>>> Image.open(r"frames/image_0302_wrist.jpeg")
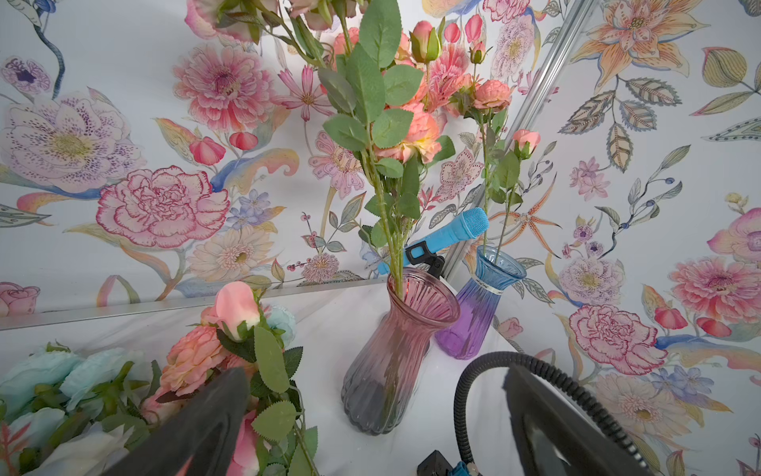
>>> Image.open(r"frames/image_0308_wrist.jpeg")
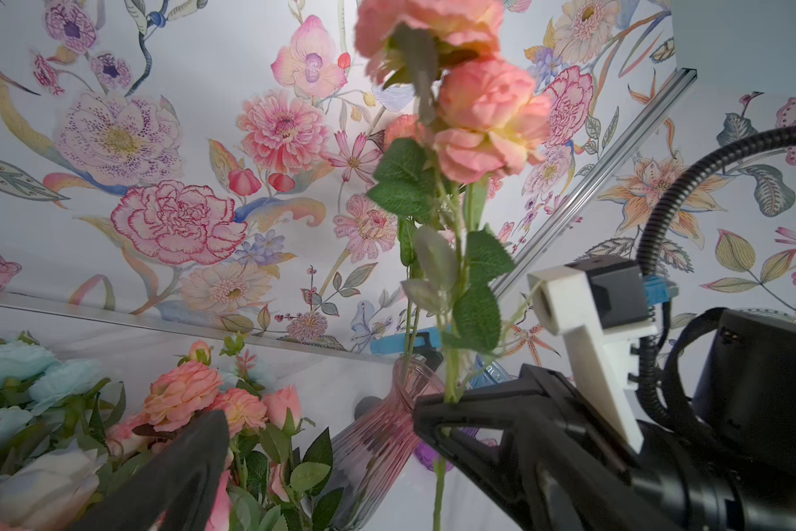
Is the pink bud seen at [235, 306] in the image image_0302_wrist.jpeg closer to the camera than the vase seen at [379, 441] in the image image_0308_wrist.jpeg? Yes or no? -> yes
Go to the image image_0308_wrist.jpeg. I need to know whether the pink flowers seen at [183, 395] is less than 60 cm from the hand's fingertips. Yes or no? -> yes
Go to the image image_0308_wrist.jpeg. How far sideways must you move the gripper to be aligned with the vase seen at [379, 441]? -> 0.8 cm right
